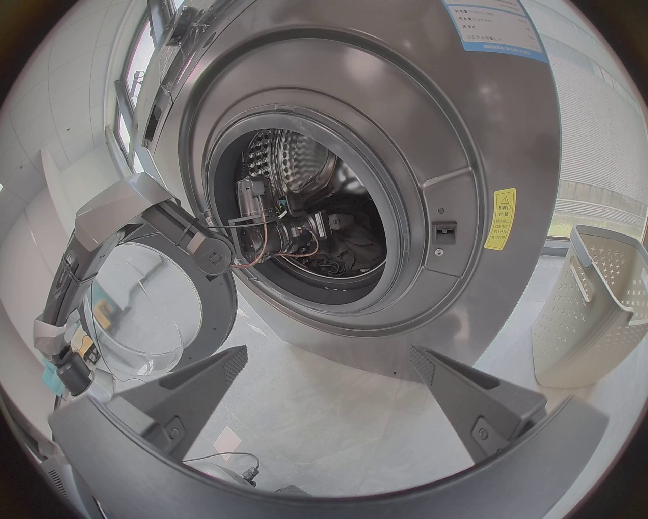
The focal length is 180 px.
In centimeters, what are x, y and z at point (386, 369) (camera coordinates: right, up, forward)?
(15.8, -28.4, 39.3)

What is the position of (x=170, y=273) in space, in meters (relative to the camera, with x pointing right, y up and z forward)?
(-0.308, -0.027, 0.280)

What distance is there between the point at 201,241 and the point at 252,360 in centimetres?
61.5

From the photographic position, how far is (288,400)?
45.7 centimetres

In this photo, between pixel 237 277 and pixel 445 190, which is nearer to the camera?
pixel 445 190

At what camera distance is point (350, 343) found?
367 mm

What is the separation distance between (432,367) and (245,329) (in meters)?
0.871

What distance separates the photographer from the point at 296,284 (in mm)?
371

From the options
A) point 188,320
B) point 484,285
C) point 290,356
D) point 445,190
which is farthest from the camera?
point 290,356

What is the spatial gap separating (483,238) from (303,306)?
324 mm

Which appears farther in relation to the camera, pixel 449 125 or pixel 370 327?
pixel 370 327

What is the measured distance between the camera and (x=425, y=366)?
79 mm

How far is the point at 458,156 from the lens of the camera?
0.093m

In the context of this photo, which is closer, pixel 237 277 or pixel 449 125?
pixel 449 125

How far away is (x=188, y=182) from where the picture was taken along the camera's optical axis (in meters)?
0.249

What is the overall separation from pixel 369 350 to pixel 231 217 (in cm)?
38.9

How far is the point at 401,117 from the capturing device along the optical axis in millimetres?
95

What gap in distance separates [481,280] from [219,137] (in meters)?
0.331

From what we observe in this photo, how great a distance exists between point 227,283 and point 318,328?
23.0 cm

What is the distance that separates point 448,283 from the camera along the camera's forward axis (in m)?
0.163

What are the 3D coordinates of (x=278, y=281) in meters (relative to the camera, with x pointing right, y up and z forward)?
(-0.099, -0.047, 0.365)

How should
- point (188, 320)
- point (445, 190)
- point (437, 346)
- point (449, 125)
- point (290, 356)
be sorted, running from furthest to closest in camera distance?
point (290, 356) → point (188, 320) → point (437, 346) → point (445, 190) → point (449, 125)

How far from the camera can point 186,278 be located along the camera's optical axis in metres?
0.302
